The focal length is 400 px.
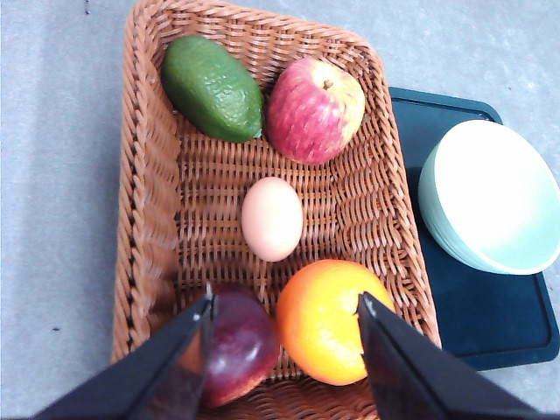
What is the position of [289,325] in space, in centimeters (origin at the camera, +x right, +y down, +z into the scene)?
(-0.1, 7.1, 24.5)

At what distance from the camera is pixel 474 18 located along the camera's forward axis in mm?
514

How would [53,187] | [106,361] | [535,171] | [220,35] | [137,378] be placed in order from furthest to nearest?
[535,171] → [220,35] → [53,187] → [106,361] → [137,378]

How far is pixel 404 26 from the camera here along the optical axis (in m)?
0.459

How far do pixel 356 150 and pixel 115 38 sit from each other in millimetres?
217

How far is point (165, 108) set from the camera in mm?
287

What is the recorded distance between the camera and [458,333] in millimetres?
346

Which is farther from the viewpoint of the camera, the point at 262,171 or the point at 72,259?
the point at 262,171

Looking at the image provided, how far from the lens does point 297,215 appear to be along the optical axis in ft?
0.903

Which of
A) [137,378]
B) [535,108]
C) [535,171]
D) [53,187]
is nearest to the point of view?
[137,378]

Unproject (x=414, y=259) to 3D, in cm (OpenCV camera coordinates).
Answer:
(8.6, 3.5, 27.9)

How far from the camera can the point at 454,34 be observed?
48.7cm

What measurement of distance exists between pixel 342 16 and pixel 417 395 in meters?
0.426

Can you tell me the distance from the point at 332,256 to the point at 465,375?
0.240 meters

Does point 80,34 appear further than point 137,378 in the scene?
Yes

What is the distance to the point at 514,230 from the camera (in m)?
0.383

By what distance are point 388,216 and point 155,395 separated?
0.243 meters

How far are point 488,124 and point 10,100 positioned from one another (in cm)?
38.9

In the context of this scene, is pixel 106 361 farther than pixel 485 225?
No

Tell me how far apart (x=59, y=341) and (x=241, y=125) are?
181 millimetres

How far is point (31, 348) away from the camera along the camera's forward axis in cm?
23.9

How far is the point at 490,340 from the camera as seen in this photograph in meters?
0.355

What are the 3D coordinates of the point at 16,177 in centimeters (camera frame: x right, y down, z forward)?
(-18.3, -2.1, 26.6)
